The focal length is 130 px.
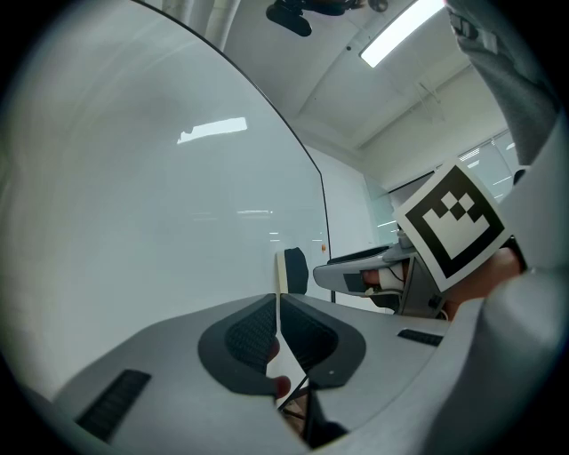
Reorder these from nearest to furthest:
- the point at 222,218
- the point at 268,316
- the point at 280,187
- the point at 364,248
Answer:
1. the point at 268,316
2. the point at 222,218
3. the point at 280,187
4. the point at 364,248

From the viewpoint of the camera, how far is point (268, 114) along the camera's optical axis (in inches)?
13.40

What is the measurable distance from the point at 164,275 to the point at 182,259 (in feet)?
0.079

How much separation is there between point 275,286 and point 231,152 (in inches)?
10.04

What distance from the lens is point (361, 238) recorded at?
1.471 meters

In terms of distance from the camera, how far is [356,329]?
5.2 cm

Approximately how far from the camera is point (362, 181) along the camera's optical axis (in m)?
1.886

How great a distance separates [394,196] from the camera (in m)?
2.558

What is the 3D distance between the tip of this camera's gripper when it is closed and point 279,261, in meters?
0.147

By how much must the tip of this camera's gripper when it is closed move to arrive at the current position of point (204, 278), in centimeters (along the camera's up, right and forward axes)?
(-0.5, -10.1, 2.6)

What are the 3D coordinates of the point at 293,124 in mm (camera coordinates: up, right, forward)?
(1571, 142, 1746)

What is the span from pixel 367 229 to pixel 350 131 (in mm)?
2084

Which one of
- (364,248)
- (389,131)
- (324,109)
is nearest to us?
(364,248)

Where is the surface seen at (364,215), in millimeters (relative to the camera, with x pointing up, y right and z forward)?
(167, 1082, 1645)

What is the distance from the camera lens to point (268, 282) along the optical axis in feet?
0.755

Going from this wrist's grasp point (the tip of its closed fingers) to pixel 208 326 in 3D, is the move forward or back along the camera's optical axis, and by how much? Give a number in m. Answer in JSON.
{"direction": "back", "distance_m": 0.058}

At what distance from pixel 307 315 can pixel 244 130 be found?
1.043 feet

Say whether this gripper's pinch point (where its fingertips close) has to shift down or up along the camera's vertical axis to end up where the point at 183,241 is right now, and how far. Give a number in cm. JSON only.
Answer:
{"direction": "up", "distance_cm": 3.9}

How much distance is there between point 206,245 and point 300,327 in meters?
0.133

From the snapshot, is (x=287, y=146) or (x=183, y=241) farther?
(x=287, y=146)

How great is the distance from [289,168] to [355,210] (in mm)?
1446

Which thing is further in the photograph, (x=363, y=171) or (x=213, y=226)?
(x=363, y=171)

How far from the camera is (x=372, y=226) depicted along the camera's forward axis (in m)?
1.678

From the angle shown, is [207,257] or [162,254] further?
[207,257]

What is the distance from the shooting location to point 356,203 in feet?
5.327

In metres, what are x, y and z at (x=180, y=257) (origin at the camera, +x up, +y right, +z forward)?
(-0.031, -0.108, 0.119)

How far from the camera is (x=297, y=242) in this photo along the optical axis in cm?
35.8
